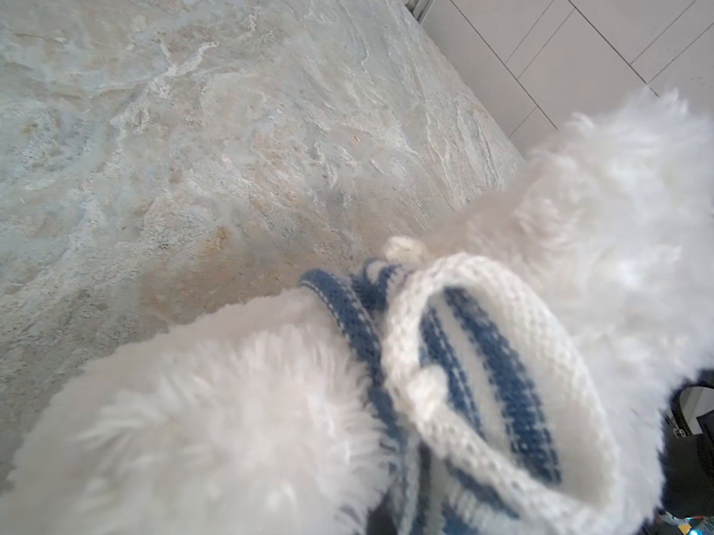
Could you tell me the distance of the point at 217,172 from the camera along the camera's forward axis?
0.346m

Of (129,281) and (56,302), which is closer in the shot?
(56,302)

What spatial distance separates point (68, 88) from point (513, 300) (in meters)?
0.385

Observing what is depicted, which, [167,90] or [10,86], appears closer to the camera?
[10,86]

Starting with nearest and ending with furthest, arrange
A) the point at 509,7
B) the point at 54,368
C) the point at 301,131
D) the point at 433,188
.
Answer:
the point at 54,368
the point at 301,131
the point at 433,188
the point at 509,7

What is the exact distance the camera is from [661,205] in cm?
9.5

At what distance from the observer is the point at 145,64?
1.219ft

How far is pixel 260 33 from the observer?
487 mm

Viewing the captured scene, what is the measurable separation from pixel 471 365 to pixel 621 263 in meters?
0.044

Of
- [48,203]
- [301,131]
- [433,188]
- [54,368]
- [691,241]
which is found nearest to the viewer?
[691,241]

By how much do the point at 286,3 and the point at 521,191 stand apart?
57.6cm

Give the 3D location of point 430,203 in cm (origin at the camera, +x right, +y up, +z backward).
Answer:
(8.8, 7.0, -46.9)

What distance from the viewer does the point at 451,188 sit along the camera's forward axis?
506mm

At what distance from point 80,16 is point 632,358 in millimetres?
486

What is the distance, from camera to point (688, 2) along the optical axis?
52.5 cm

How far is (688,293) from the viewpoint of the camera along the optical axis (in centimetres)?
9.7

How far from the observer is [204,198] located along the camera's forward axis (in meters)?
0.325

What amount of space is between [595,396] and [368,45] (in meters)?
0.628

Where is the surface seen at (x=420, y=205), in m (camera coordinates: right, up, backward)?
(0.074, 0.067, -0.458)

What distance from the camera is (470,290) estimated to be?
0.293 feet

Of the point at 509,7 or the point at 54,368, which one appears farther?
the point at 509,7

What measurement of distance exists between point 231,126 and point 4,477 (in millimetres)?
301

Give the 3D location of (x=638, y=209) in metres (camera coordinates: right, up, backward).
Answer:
(0.069, 0.013, -0.094)
